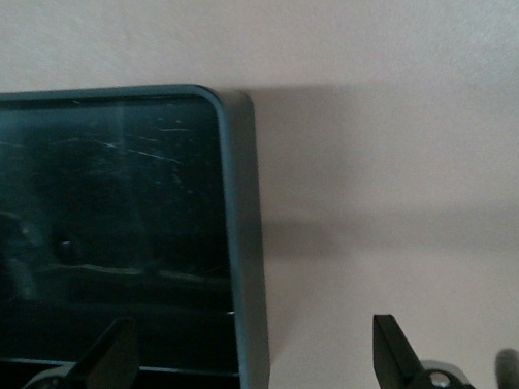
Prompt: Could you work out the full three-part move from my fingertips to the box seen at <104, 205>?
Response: left 114 mm, up 25 mm, forward 124 mm

